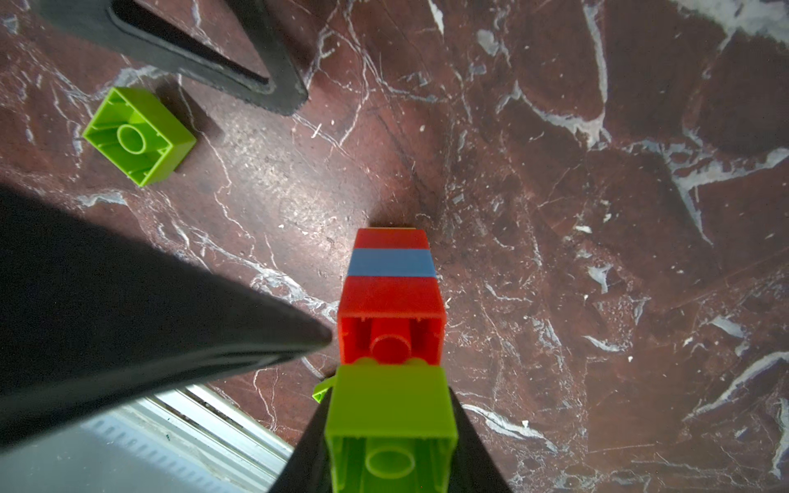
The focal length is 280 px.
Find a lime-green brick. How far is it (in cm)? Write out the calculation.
Location: (135, 132)
Endpoints: (113, 163), (163, 105)
Apparent size = sqrt((163 - 113)^2 + (163 - 105)^2) = 77 px
Actual size ≈ 3.7 cm
Distance = focal length * actual size / apparent size = 280 * 3.7 / 77 = 13.5 cm
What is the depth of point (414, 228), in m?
0.177
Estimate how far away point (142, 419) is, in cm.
25.5
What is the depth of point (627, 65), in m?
0.139
